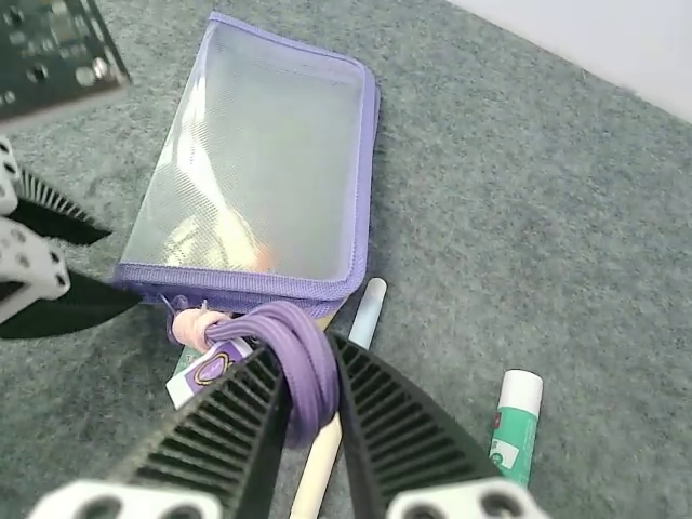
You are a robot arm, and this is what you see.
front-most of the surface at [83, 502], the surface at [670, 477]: surface at [83, 502]
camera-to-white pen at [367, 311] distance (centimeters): 27.2
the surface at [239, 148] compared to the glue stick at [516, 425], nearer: glue stick at [516, 425]
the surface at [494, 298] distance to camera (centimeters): 29.4
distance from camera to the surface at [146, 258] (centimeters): 26.8
